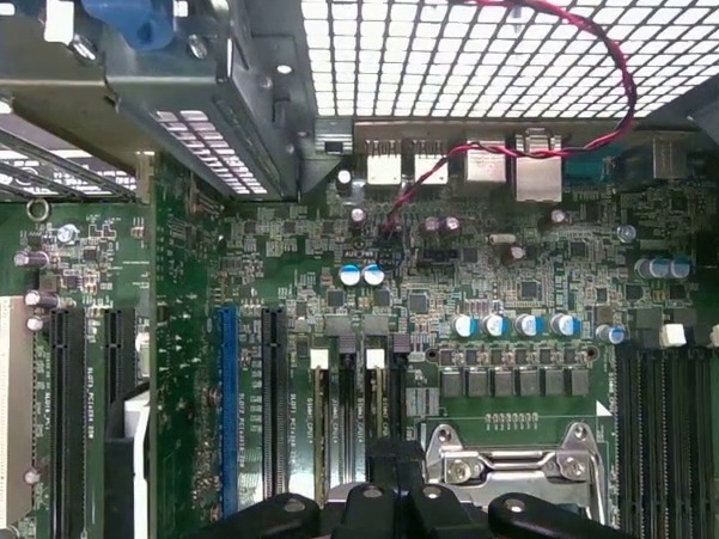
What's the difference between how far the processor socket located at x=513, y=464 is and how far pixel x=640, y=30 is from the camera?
8.0cm
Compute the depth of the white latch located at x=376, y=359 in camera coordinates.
18.2cm
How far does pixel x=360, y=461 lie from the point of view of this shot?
18.4cm
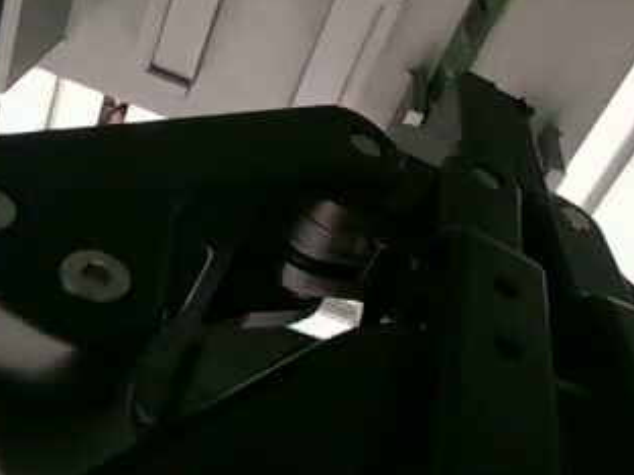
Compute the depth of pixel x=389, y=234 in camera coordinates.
11.7cm
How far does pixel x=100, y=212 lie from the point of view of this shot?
8.5cm
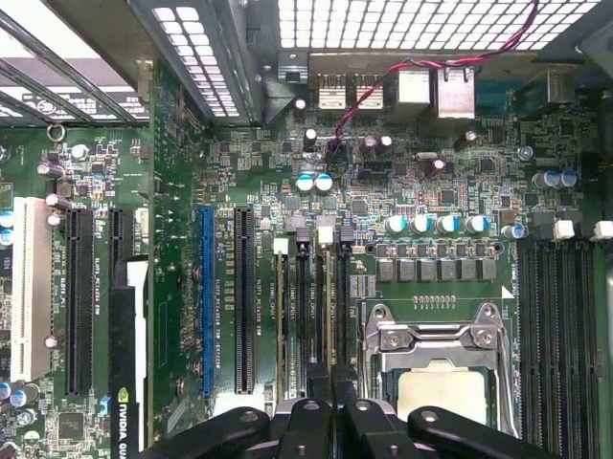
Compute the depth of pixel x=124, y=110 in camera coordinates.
17.4cm
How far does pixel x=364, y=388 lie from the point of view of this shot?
18.7cm
